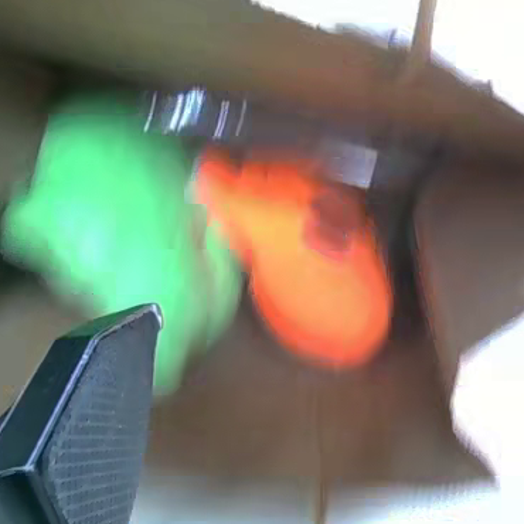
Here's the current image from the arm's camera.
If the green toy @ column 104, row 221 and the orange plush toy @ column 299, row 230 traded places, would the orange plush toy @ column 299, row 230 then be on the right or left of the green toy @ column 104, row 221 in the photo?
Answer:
Left
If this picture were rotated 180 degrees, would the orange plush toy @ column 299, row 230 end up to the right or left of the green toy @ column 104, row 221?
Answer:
Left
